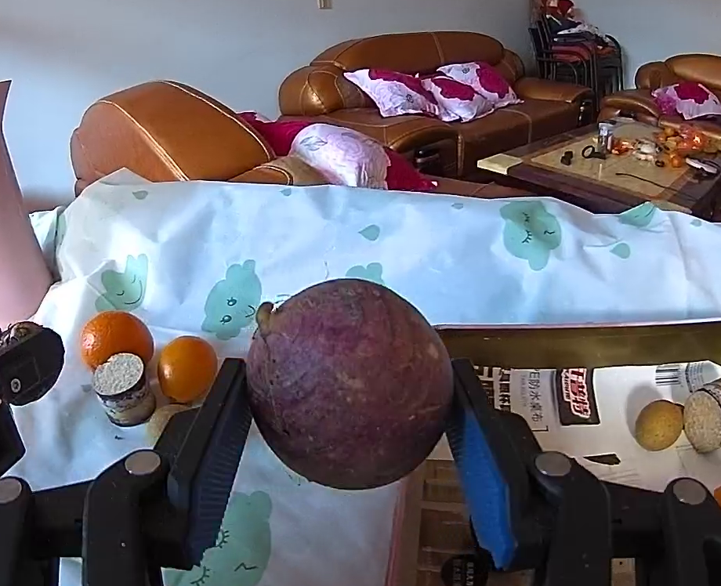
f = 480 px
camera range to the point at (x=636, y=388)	23.7 centimeters
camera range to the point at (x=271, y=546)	18.5 centimeters
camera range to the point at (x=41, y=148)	184.8 centimeters
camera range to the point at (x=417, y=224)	32.3 centimeters
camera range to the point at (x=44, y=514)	6.4 centimeters
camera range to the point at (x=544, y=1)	347.0 centimeters
